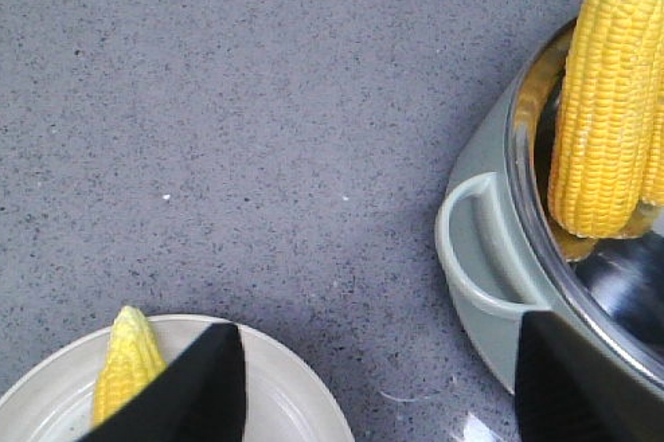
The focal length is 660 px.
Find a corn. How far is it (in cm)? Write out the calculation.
Location: (624, 20)
Endpoints: (568, 59), (659, 74)
Span in the image = sqrt((659 - 568)^2 + (74 - 59)^2) = 92 px
Physical span ≈ 4.4 cm
Depth = focal length * physical span / span in the image = 660 * 4.4 / 92 = 31.6 cm
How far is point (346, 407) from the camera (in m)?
0.38
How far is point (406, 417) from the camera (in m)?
0.38
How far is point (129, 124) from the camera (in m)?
0.44
